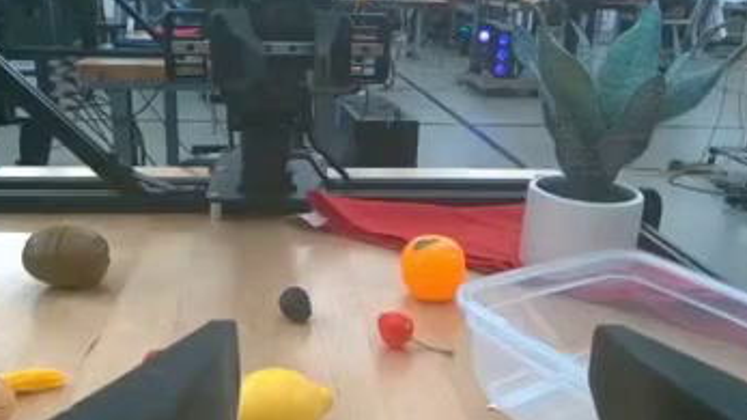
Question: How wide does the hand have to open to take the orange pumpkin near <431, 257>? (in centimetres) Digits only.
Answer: 5.1

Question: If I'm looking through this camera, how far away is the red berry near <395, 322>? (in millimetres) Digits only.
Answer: 488

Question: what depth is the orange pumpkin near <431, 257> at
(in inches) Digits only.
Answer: 21.7

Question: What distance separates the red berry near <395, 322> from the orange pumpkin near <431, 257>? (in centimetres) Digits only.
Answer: 8.4

